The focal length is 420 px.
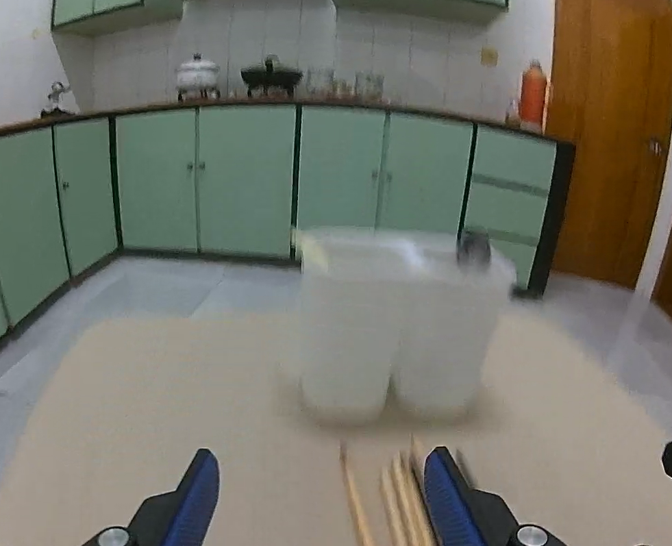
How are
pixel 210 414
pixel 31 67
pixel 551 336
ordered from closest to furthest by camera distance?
1. pixel 210 414
2. pixel 551 336
3. pixel 31 67

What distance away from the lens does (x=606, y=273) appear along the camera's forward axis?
90.92 inches

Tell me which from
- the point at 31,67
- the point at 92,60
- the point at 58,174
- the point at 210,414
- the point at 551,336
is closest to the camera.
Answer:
the point at 210,414

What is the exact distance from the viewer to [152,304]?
1557 millimetres

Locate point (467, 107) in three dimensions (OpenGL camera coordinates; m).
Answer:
(0.706, 0.918, -2.092)

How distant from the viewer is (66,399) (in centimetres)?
28.9

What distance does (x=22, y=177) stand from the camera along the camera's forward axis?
123.4 centimetres

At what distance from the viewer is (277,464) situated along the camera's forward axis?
25.6 centimetres

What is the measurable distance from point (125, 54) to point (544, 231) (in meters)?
2.551

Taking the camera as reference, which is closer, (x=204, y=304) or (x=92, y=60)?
(x=204, y=304)

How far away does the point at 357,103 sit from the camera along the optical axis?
5.472ft

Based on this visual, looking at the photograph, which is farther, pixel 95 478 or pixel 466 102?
pixel 466 102

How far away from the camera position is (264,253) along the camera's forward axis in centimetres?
196.4

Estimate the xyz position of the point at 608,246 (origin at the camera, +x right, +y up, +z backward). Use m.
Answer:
(1.705, 0.240, -2.249)

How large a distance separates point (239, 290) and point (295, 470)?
4.972ft

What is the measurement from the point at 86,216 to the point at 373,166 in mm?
1313

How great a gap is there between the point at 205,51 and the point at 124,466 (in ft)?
8.018

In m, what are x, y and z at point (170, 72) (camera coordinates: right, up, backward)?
(-0.951, 1.235, -2.179)

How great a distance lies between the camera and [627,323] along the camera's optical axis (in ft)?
5.960

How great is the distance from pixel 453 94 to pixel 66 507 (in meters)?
2.336

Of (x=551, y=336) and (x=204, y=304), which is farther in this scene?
(x=204, y=304)

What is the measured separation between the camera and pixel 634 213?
2144 mm

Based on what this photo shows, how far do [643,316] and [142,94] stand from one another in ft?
10.473
